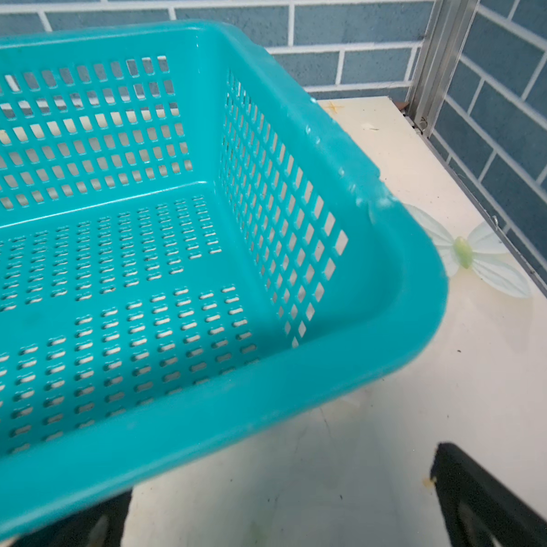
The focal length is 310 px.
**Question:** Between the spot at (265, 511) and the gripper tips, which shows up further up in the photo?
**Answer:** The gripper tips.

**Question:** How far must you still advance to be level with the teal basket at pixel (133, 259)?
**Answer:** 5.9 inches.

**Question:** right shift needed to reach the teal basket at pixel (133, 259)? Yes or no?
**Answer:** no

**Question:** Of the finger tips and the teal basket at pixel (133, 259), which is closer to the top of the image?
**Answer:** The teal basket at pixel (133, 259).

